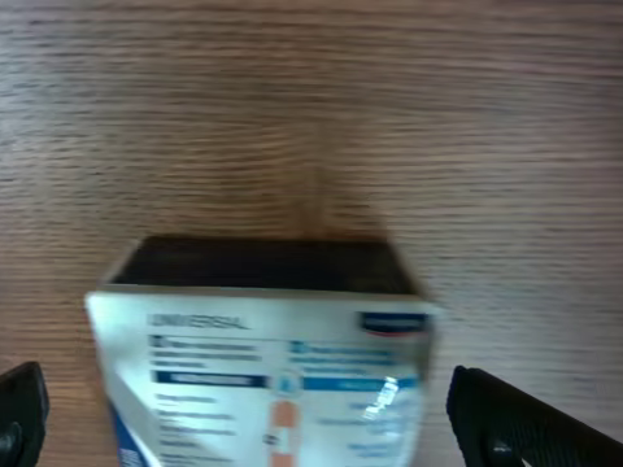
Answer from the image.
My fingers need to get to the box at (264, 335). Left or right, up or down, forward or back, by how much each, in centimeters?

right: 0.1 / up: 1.0 / forward: 0.6

